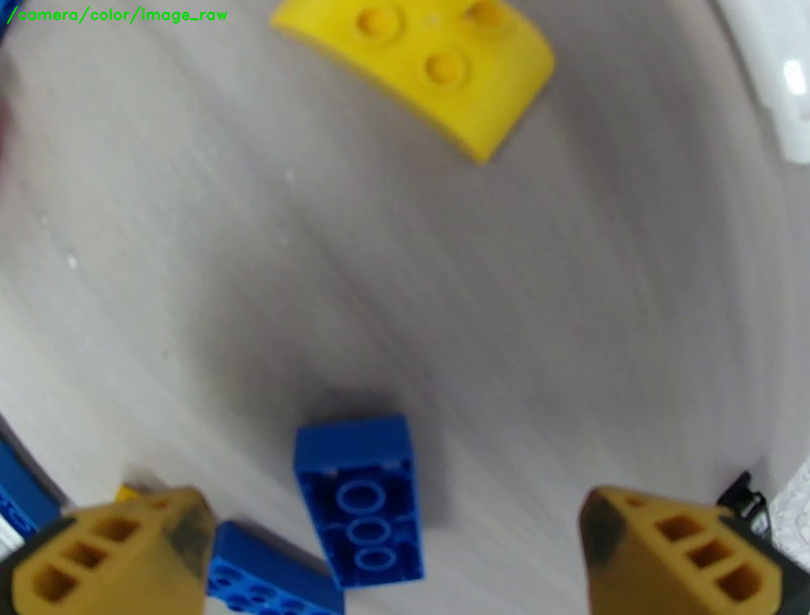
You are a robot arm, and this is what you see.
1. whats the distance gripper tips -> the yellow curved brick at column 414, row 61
9.9 cm
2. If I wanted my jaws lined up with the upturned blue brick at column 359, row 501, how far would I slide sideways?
left: 1.4 cm
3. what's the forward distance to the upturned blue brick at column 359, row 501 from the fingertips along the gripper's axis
1.6 cm
